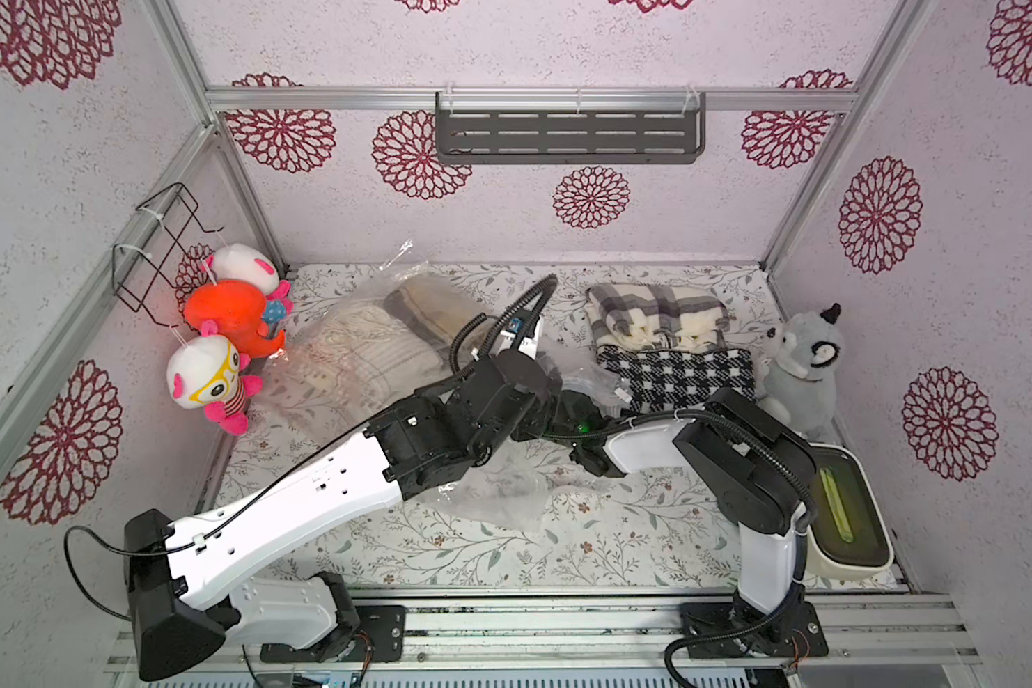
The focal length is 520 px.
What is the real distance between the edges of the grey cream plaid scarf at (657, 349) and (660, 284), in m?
0.157
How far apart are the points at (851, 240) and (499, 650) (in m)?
0.967
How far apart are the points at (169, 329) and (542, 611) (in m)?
0.699
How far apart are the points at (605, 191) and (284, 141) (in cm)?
66.9
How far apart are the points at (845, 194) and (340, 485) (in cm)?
107.5
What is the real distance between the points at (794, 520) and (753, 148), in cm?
77.7
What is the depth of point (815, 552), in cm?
76.8
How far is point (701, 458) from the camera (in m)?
0.531
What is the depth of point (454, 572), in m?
0.812
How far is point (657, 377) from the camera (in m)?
0.966
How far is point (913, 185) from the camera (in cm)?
85.4
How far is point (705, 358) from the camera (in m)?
1.004
